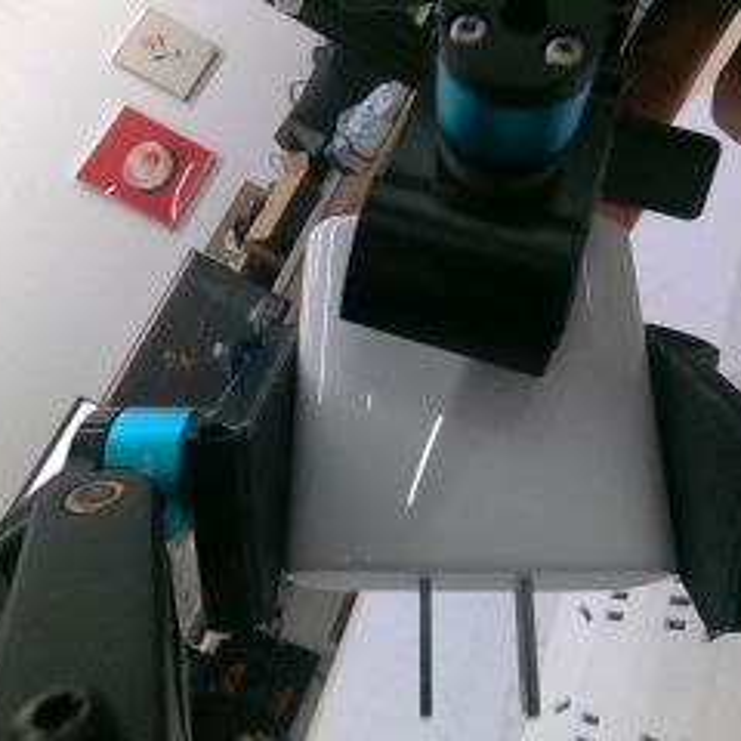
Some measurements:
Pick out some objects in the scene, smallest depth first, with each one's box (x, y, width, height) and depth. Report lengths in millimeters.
cardboard box: [247, 151, 62, 93]; 3179 mm
red square wall plate: [77, 108, 136, 120]; 3212 mm
cardboard box: [204, 182, 65, 80]; 3322 mm

